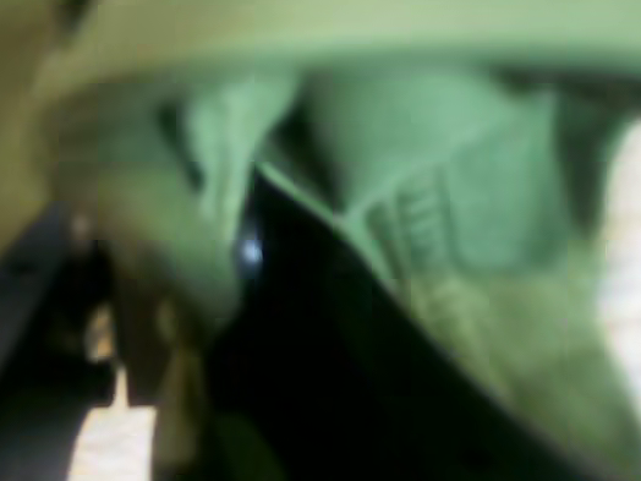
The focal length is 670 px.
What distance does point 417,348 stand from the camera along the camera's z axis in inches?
3.00

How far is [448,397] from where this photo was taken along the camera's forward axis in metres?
0.070

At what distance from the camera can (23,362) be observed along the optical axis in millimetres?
66

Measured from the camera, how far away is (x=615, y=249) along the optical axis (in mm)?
202

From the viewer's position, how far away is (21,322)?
7.0 centimetres
